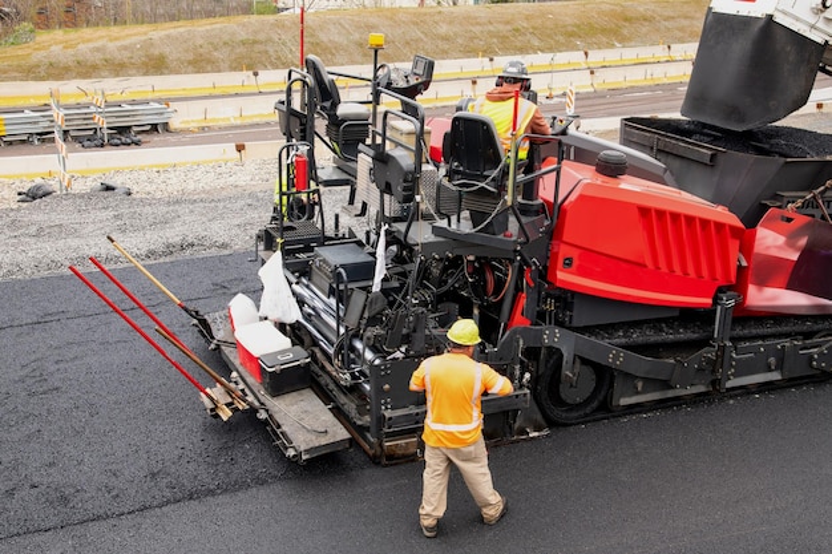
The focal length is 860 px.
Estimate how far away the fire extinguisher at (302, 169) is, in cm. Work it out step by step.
Endpoints: (300, 151), (301, 191)
Physical size ≈ 33.4 cm
Size in pixels = √((301 − 300)² + (191 − 151)²) = 40 px
Depth = focal length × physical size ÷ size in pixels = 860 × 33.4 ÷ 40 = 718.1 cm
